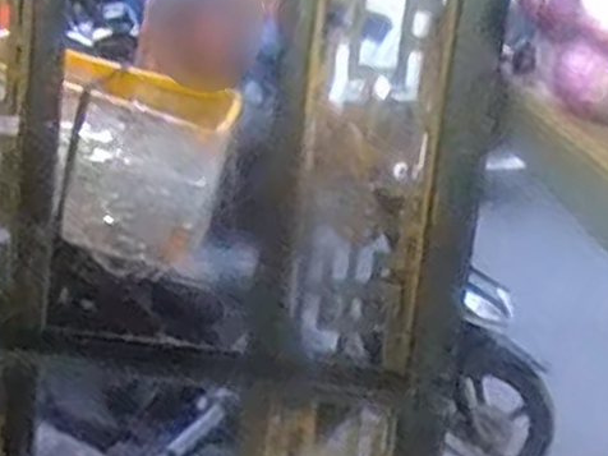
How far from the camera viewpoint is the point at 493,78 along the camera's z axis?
2.863 ft

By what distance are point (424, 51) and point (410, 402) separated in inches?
12.59

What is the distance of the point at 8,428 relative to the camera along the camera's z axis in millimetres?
972

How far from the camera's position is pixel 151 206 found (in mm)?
2776

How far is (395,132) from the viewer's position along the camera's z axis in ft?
2.969

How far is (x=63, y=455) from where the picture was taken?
0.981 m

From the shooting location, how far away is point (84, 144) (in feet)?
8.403

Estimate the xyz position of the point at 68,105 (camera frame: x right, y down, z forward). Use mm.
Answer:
(-590, -306, 2507)

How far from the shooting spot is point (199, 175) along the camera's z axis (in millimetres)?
2802

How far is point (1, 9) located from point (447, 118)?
406 millimetres

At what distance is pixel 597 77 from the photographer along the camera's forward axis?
2.055ft

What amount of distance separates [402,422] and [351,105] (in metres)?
0.294

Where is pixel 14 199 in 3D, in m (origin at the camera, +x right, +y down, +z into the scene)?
(-0.269, -0.026, 0.937)

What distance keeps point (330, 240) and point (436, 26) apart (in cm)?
21.4

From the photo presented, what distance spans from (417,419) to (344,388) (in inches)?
2.80

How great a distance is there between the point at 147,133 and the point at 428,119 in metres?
1.854

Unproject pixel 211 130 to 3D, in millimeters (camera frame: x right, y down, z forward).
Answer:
(-257, -269, 2795)

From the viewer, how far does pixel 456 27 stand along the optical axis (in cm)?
86.3

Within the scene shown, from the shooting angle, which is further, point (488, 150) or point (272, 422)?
point (272, 422)
